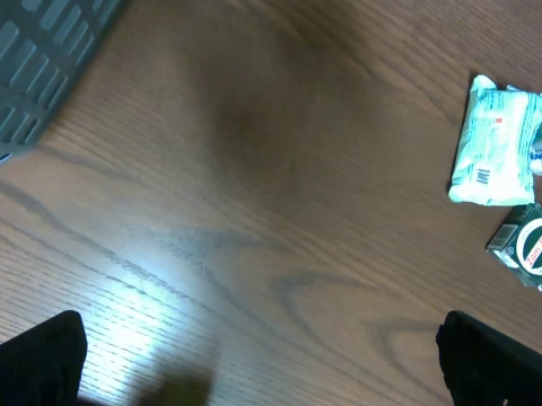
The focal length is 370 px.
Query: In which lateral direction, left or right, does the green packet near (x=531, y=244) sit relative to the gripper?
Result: right
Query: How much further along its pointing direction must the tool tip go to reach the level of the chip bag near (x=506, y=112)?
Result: about 27.1 cm
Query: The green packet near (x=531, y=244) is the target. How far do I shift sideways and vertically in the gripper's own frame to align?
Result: right by 26.6 cm / down by 11.9 cm
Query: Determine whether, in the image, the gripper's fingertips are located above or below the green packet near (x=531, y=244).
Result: below
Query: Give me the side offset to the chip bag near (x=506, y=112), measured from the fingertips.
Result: right by 23.0 cm
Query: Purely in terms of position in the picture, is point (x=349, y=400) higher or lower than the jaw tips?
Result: lower
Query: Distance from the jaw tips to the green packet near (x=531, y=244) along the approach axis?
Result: about 23.1 cm
